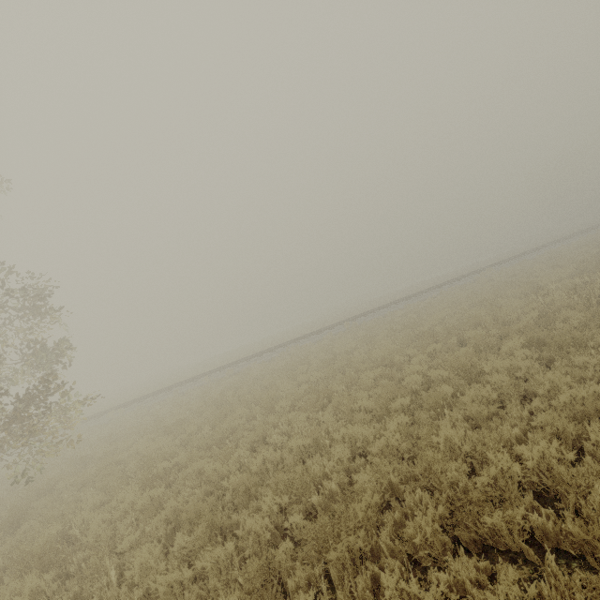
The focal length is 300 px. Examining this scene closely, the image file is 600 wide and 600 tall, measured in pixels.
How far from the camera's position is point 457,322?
13758 mm

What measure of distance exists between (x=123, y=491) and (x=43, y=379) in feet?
18.9

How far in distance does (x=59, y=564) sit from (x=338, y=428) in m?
5.97

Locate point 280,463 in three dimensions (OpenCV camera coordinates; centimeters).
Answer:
(-42, 358, 657)

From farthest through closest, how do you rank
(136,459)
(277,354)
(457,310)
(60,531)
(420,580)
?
(277,354) > (457,310) > (136,459) > (60,531) > (420,580)

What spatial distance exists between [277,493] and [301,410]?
3823 mm

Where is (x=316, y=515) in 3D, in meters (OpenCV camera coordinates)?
(0.28, 3.67, 5.12)

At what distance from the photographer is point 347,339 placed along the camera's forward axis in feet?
59.2

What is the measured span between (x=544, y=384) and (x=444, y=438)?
286 centimetres

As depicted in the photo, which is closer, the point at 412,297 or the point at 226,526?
the point at 226,526

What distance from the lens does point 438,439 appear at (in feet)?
16.4

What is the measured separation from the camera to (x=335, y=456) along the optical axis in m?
5.85

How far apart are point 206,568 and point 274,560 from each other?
1034 millimetres

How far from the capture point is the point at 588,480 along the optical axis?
3.51 m

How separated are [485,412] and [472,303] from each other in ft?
41.8

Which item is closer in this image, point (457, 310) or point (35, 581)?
point (35, 581)

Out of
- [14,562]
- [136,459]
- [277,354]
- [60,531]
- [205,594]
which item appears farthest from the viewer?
[277,354]

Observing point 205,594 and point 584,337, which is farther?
point 584,337

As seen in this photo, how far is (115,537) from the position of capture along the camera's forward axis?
256 inches

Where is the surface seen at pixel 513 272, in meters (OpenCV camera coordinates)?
(16.00, -2.07, 22.50)
